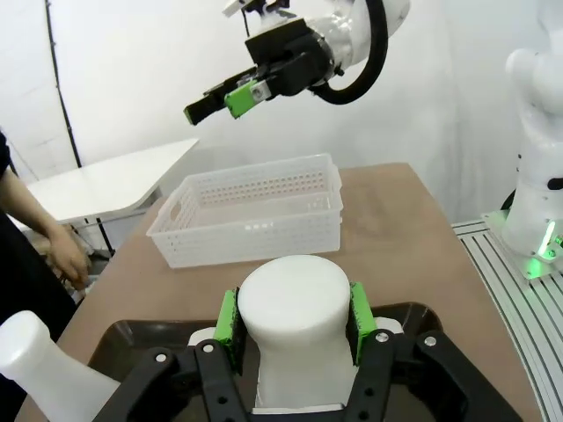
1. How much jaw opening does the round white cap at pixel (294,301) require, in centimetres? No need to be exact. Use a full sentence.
In reality, the round white cap at pixel (294,301) is 5 cm wide.
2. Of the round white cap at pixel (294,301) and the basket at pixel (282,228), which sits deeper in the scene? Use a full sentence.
When the round white cap at pixel (294,301) and the basket at pixel (282,228) are compared by camera distance, the farther is the basket.
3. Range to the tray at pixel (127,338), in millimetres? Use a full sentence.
The distance from the camera to the tray at pixel (127,338) is 344 mm.
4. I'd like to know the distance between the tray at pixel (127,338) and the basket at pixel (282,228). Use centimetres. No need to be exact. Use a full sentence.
A straight line from the tray at pixel (127,338) to the basket at pixel (282,228) would be 25 cm long.
